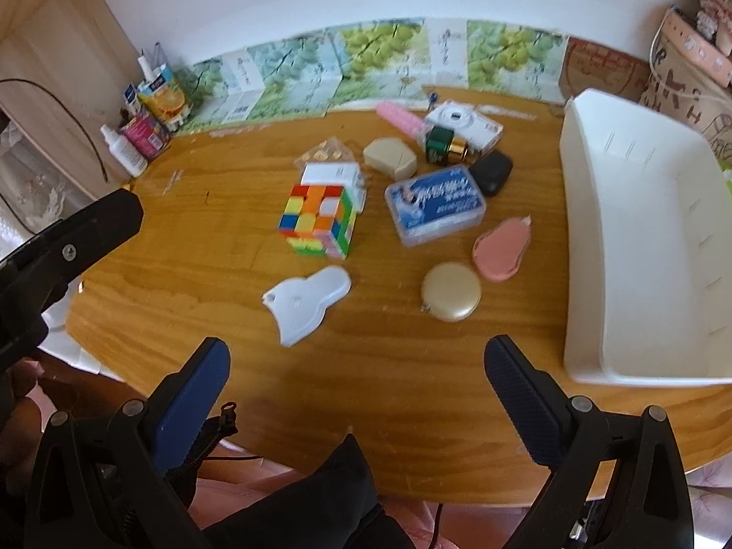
How do the beige case @ (390, 157) and the colourful puzzle cube compare, which is closer to the camera?
[A] the colourful puzzle cube
[B] the beige case
A
Give me the width of the gold round case @ (451, 292), please.
[A] 23 millimetres
[B] 55 millimetres
[C] 15 millimetres
[D] 36 millimetres
B
Work out whether the juice carton or the wooden desk is the more distant one.
[A] the juice carton
[B] the wooden desk
A
Let me know whether the white flat scraper exceeds 99 millimetres in width.
[A] No
[B] Yes
A
hey which is further back, the pink tape dispenser or the pink can
[A] the pink tape dispenser
[B] the pink can
B
What's the z-distance of the white flat scraper from the camera?
[A] 286 millimetres
[B] 619 millimetres
A
As seen in the photo, which lies farther from the camera: the white bottle or the gold round case @ (451, 292)?
[A] the white bottle
[B] the gold round case
A
